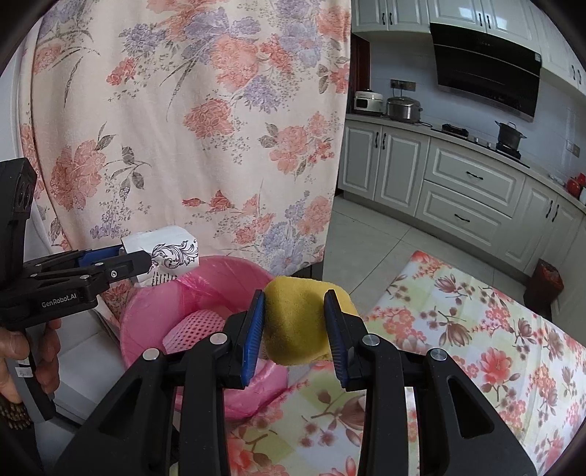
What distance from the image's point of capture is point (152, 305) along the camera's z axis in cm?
29.7

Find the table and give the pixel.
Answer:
(476, 348)

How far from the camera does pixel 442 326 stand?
297 mm

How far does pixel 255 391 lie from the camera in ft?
0.601

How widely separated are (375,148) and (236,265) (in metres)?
1.622

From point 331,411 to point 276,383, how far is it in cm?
8.2

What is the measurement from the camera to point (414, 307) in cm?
33.8

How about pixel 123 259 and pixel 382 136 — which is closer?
pixel 123 259

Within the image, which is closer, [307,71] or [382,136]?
[307,71]

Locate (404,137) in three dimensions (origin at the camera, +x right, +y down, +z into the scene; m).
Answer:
(0.794, -0.755, 1.360)

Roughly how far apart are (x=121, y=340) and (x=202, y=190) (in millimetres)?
281

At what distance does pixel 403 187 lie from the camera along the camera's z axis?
5.108ft

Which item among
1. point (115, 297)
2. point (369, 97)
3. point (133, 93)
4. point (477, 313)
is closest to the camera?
point (133, 93)

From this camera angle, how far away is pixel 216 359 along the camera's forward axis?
70 mm

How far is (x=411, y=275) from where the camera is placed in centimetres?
39.8

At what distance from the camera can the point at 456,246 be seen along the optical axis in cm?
140.4

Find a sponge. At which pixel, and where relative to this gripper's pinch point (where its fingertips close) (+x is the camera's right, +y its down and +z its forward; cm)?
[297,322], offset (0.0, 0.4, -2.1)

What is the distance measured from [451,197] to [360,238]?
74.7cm

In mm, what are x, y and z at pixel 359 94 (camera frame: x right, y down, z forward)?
(565, -1284, 1600)
